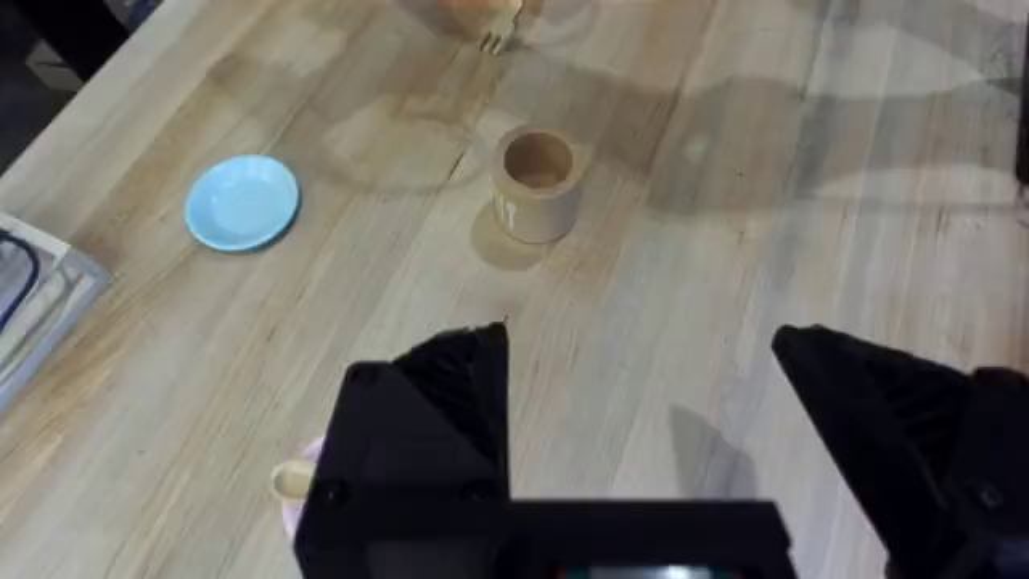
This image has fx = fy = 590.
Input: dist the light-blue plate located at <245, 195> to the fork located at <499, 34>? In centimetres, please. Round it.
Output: Going straight from the light-blue plate located at <245, 195> to the fork located at <499, 34> covers 24 cm.
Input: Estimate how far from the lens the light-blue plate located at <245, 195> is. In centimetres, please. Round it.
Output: The distance from the camera to the light-blue plate located at <245, 195> is 42 cm.
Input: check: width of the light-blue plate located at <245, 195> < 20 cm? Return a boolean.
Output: true
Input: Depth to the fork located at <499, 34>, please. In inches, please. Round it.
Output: From where the picture was taken, the fork located at <499, 34> is about 19 in away.
